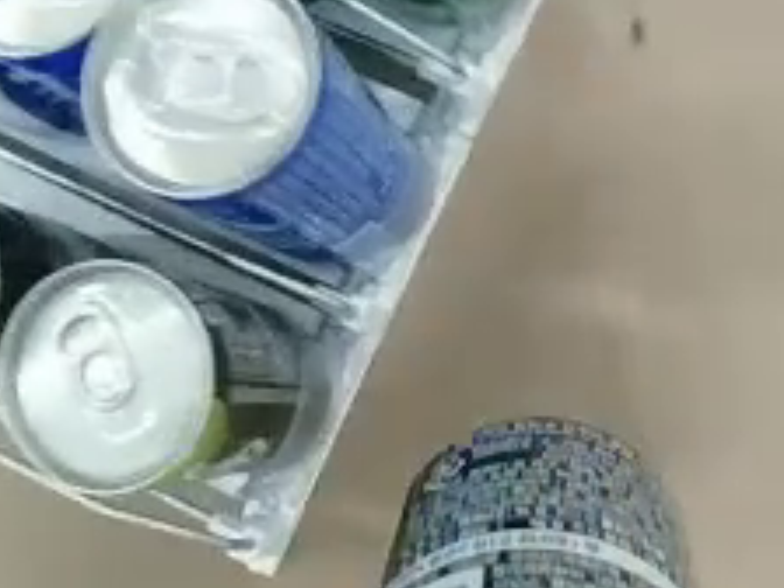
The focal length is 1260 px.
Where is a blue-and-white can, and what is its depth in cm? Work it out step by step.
Position in the image: (229, 106)
Edge pixels: (177, 202), (333, 46)
Size in pixels = √((333 − 177)² + (202 − 46)²) = 221 px
Physical size ≈ 4.6 cm
Depth = focal length × physical size / size in pixels = 1260 × 4.6 / 221 = 26.2 cm
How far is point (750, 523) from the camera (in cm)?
38.2
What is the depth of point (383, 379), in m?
0.392
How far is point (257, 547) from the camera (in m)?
0.374
